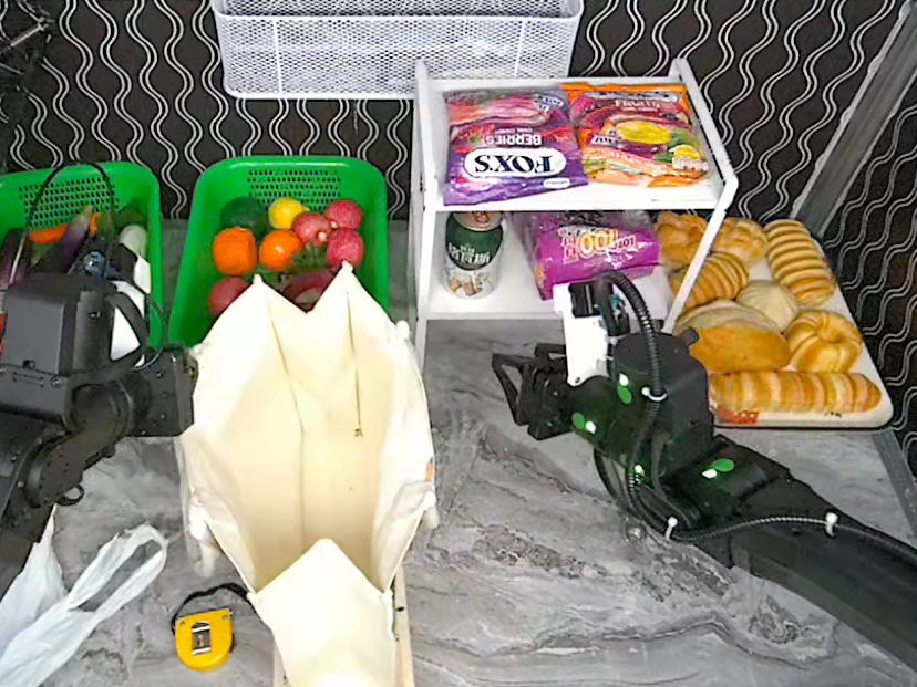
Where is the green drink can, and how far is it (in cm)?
(472, 241), 86.3 cm
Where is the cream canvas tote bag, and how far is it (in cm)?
(304, 444), 98.9 cm
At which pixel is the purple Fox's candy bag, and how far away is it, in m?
(495, 143), 0.794 m
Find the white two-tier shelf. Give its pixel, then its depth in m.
(522, 191), 0.782 m
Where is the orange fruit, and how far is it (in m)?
(236, 251), 1.128 m
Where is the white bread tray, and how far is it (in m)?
(772, 335), 1.043 m
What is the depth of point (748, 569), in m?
0.586
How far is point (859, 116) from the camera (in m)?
1.087
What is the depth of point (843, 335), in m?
1.056
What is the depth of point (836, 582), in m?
0.524
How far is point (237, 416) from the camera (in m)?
0.801
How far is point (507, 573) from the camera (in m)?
0.903
